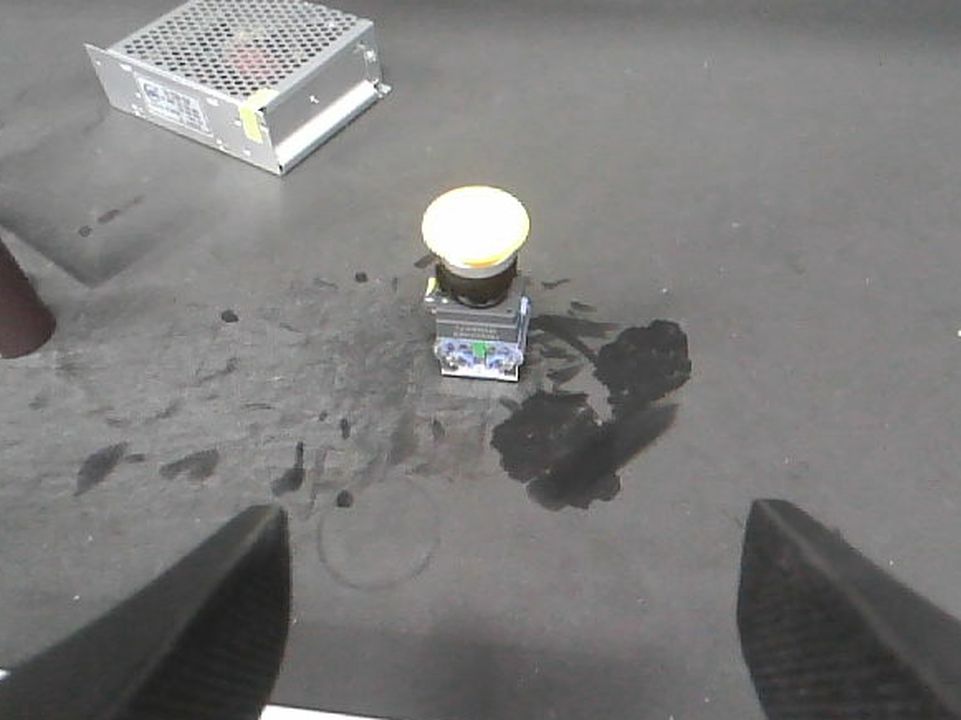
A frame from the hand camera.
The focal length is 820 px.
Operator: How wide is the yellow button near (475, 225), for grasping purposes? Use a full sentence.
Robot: To fit around the yellow button near (475, 225), the fingers should spread 38 mm.
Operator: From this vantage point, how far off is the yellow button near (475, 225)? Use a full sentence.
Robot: In camera coordinates, the yellow button near (475, 225) has a depth of 295 mm.
